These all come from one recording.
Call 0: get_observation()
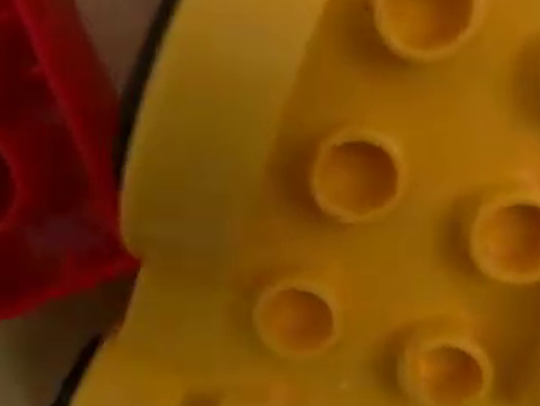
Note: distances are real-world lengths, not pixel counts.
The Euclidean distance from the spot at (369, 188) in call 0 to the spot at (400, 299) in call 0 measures 1.3 cm.
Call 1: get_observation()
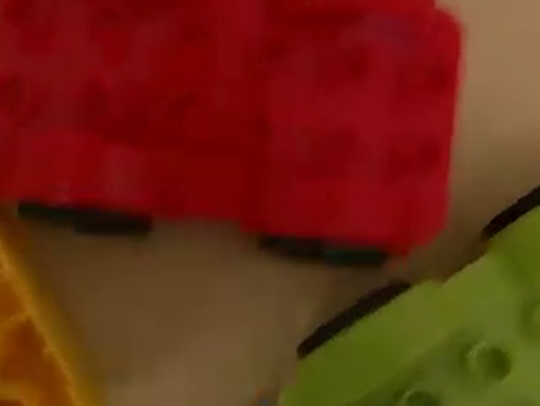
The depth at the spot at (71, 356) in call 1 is 13.2 cm.
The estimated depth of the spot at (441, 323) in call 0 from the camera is 6.9 cm.
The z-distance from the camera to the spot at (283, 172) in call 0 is 6.7 cm.
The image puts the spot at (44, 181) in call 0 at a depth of 8.1 cm.
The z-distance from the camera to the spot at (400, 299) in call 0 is 7.0 cm.
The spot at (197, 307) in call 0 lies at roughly 7.3 cm from the camera.
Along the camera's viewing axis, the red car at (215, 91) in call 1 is 13.1 cm out.
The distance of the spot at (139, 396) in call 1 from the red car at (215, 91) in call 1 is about 6.9 cm.
